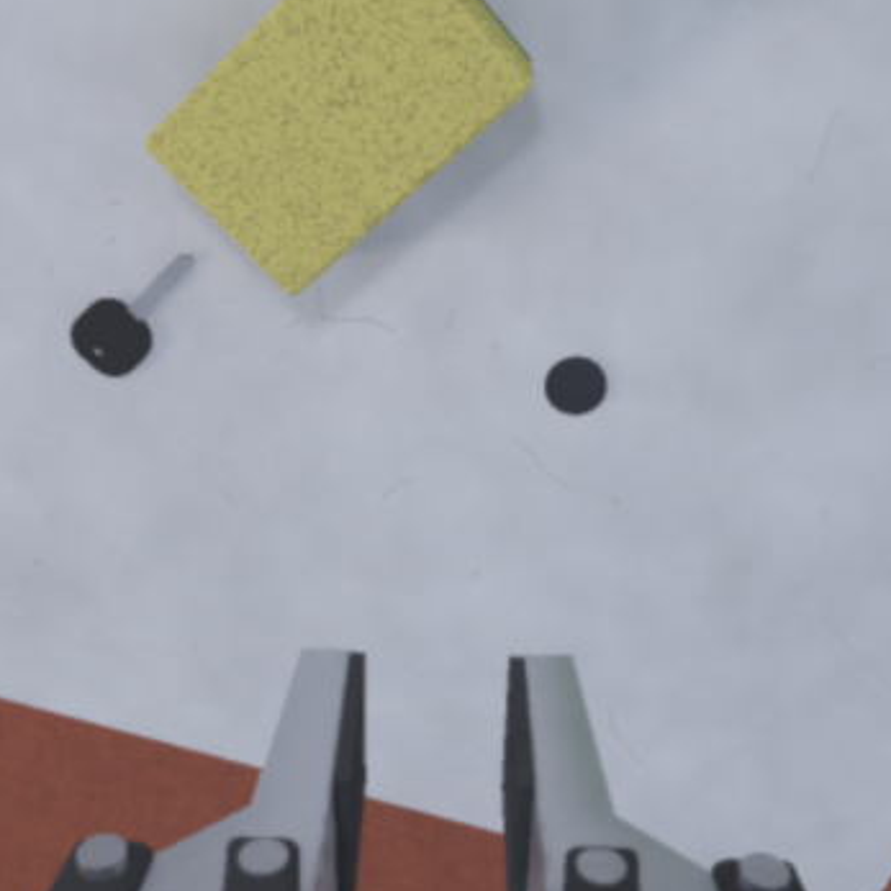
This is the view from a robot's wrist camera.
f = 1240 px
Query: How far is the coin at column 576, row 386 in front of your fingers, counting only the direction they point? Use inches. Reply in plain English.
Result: Along the tool axis, the coin at column 576, row 386 sits beyond the tool tip by 10.8 inches.
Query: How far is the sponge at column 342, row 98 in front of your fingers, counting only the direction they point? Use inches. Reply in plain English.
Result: Along the tool axis, the sponge at column 342, row 98 sits beyond the tool tip by 9.6 inches.
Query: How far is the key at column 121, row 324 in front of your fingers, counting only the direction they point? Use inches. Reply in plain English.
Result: Along the tool axis, the key at column 121, row 324 sits beyond the tool tip by 11.0 inches.
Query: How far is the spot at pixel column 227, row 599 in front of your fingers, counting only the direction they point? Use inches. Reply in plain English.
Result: Along the tool axis, the spot at pixel column 227, row 599 sits beyond the tool tip by 11.2 inches.
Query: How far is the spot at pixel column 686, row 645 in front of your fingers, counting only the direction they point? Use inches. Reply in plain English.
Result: Along the tool axis, the spot at pixel column 686, row 645 sits beyond the tool tip by 10.9 inches.
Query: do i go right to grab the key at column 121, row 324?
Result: No
